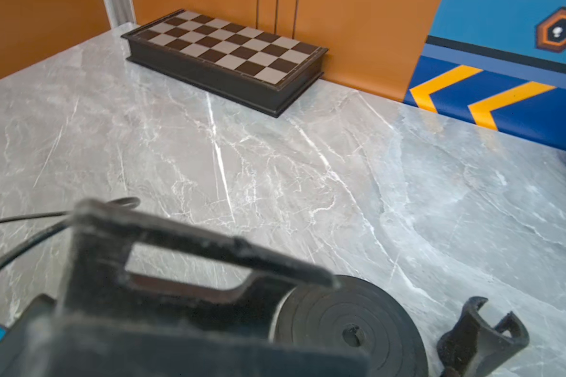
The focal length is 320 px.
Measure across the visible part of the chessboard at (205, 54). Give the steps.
Real span ≈ 32.4 cm
Endpoints: (129, 33), (310, 84)
Span in the image = √((310 - 129)² + (84 - 33)²) = 188 px
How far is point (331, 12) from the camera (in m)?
0.50
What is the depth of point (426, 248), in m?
0.31
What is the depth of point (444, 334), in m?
0.25
